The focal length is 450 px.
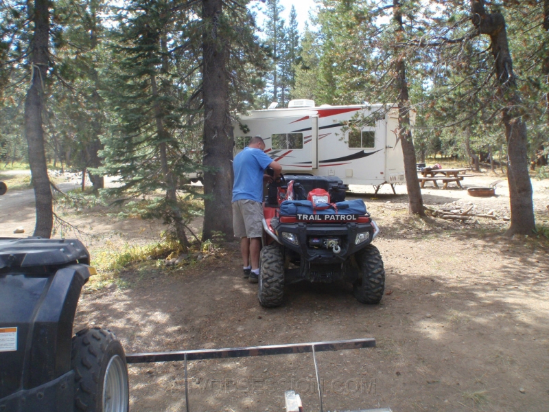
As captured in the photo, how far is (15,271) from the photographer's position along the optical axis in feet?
7.37

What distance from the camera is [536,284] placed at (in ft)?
20.1

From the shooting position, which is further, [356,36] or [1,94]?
[356,36]

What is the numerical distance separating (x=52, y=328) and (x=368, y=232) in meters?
3.60

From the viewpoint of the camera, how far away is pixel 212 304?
5.59m

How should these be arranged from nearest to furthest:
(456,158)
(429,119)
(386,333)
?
(386,333), (429,119), (456,158)

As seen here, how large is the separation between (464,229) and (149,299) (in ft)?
24.4

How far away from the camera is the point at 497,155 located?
24469 millimetres

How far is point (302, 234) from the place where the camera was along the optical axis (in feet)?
16.2

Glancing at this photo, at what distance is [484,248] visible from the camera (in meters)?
8.37

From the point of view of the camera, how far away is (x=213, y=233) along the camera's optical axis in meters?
8.29

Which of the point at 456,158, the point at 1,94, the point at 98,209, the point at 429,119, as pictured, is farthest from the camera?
the point at 456,158

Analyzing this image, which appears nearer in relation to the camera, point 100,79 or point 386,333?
point 386,333

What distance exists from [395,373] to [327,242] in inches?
65.7

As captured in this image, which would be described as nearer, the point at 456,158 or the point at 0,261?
the point at 0,261

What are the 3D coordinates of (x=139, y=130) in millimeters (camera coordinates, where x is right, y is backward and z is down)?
(-2287, -7598, -1274)

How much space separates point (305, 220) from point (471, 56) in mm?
5843

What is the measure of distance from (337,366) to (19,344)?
2.59 m

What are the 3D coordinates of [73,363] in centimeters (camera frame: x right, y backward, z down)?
(-104, -231, 81)

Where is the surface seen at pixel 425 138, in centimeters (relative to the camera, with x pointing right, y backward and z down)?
(311, -922, -139)

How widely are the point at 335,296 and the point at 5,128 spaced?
20.8 ft

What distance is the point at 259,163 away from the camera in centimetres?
612

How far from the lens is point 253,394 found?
3496mm
